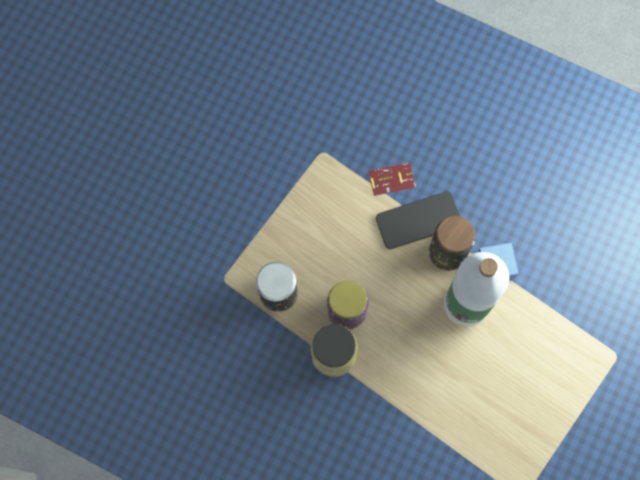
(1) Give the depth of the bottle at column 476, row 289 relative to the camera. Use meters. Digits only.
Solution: 1.82
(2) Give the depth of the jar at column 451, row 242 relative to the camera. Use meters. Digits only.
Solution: 1.96
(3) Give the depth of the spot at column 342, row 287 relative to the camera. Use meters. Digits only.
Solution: 1.97
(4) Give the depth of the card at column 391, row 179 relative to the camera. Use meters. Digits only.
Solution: 2.14
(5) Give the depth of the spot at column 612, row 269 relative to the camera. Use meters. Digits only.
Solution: 2.09
